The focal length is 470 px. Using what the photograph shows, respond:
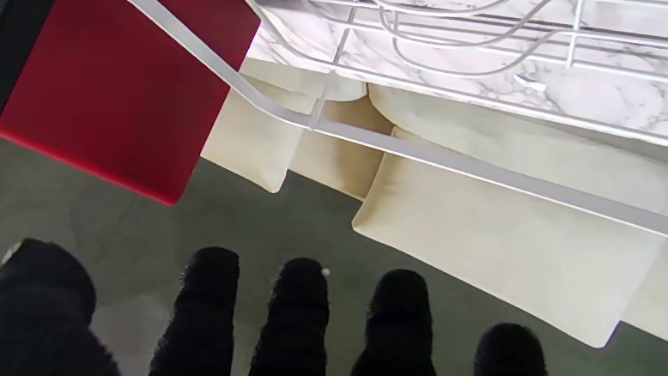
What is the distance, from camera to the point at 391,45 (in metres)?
0.400

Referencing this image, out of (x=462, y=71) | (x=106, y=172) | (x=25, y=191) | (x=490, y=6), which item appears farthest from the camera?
(x=25, y=191)

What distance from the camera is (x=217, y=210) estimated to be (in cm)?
68.3

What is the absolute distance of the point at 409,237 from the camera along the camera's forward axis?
59.6 cm

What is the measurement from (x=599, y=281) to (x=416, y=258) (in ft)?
0.611

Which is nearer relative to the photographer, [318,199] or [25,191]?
[318,199]

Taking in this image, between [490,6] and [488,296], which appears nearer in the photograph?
[490,6]

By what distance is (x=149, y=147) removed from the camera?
13.17 inches

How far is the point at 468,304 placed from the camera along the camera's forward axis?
1.874ft

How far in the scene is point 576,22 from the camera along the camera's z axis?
26.5 cm

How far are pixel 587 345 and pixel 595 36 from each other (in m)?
0.365

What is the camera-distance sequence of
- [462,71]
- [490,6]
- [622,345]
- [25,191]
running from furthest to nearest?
[25,191]
[622,345]
[462,71]
[490,6]

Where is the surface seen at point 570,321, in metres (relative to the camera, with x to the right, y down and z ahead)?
(0.247, 0.143, 0.527)

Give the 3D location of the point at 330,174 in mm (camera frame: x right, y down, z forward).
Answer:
(-6, -17, 647)

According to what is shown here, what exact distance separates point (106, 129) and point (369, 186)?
0.390 metres

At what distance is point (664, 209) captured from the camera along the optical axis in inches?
20.09

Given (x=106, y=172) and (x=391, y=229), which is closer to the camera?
(x=106, y=172)

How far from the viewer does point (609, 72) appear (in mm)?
302

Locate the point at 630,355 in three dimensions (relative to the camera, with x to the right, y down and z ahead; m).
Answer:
(0.298, 0.172, 0.510)

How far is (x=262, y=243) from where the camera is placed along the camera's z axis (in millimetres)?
653

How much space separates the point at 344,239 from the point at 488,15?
0.370 meters

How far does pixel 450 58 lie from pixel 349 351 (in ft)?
1.223

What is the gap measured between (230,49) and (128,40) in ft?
0.315
